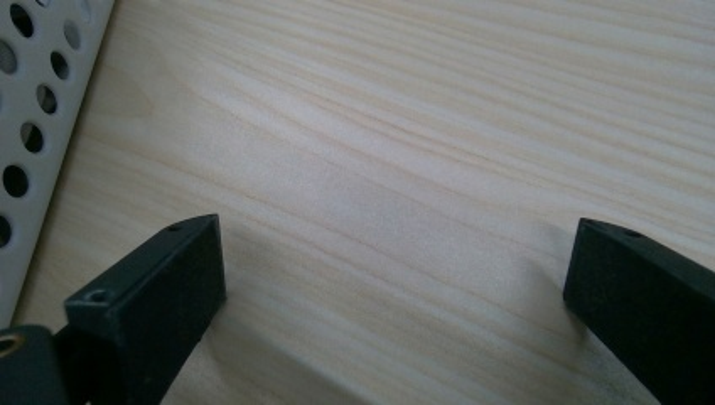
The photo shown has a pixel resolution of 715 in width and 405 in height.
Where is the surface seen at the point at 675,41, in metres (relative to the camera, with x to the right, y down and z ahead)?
(0.126, -0.064, 0.143)

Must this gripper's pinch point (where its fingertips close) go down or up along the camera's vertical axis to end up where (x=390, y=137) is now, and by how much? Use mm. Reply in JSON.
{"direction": "up", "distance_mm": 30}

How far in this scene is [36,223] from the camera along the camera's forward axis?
4.35 inches

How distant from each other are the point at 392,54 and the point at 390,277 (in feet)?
0.286

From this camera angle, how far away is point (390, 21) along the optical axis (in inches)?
5.87

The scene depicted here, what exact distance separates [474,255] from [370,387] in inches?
1.77

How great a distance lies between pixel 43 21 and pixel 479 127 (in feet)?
0.476

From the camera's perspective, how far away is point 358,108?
0.418 feet

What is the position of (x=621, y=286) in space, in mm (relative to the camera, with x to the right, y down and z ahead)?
(52, 16, 72)

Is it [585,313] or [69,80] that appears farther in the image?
[69,80]

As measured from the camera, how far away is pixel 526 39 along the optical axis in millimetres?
144

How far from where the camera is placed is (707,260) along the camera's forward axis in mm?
103

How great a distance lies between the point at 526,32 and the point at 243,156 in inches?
4.75

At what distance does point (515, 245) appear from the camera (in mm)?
105

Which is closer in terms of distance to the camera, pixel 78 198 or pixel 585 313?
pixel 585 313

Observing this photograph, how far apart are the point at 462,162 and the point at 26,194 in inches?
5.27

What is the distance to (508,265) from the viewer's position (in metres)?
0.102

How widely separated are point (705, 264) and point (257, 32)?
0.168 m

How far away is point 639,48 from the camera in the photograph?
0.142 metres

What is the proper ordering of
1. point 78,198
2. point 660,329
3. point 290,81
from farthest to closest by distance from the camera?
point 290,81 → point 78,198 → point 660,329

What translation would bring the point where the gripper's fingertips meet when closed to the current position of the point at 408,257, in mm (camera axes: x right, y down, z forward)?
(6, 7, -9)

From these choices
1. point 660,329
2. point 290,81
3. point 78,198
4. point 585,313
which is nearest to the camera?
point 660,329

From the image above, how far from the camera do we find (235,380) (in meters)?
0.090

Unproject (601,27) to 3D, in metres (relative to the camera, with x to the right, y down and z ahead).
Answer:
(0.099, -0.071, 0.147)

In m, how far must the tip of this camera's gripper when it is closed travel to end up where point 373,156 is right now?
0.025

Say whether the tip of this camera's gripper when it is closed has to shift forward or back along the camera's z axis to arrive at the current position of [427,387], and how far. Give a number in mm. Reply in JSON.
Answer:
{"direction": "back", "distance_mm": 24}

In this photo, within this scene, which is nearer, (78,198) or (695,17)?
(78,198)
